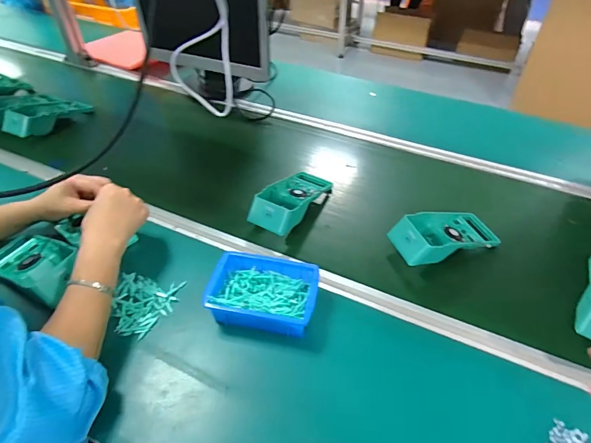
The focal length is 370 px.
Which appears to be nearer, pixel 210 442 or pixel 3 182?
pixel 210 442

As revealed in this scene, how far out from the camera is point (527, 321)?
0.531m

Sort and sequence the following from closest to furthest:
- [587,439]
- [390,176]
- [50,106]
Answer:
1. [587,439]
2. [390,176]
3. [50,106]

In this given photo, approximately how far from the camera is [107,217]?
0.518 metres

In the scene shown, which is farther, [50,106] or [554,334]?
[50,106]

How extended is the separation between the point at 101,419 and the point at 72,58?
1.059 metres

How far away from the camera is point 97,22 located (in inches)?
53.77

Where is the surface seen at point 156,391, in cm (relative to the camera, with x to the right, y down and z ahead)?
(-17.3, 21.2, 47.0)

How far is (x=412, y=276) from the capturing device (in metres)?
0.606

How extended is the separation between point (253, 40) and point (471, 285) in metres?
0.697

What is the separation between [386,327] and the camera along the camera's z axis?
20.96 inches

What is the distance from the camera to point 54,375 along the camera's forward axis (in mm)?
394

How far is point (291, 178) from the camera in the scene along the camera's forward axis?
74.4cm

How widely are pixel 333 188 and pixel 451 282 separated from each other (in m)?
0.292

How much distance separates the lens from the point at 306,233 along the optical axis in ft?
2.220

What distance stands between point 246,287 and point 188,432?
0.189 m

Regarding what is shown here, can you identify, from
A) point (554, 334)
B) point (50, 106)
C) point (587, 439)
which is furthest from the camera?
point (50, 106)

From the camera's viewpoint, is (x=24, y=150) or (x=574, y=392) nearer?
(x=574, y=392)

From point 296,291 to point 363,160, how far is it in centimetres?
39.3

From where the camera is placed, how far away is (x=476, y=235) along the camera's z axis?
0.636m

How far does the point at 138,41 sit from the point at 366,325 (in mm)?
1007

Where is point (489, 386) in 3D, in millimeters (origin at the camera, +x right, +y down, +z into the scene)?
(248, 211, 466)

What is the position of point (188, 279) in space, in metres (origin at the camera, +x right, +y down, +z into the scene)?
(-0.164, 0.090, 0.582)
